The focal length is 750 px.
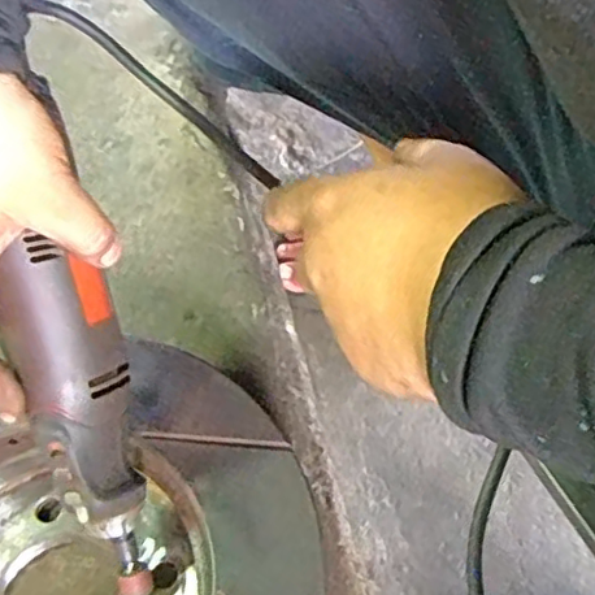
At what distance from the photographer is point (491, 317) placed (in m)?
0.196

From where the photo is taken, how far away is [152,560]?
373 mm

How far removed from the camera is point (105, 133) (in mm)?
521

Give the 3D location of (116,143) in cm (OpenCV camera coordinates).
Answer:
(-11.6, -10.0, 51.6)

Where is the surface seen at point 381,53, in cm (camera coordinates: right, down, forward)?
(4.2, -11.6, 36.3)

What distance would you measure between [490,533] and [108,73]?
1.463 ft

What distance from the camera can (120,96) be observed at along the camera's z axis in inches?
21.17

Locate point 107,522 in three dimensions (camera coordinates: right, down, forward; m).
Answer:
(-0.082, 0.101, 0.339)

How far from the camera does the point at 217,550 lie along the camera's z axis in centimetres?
33.4

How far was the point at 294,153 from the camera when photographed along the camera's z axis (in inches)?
31.90

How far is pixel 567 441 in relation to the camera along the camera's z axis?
0.188 m

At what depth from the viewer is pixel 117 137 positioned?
0.519 meters

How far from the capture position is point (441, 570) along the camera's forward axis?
0.571 m
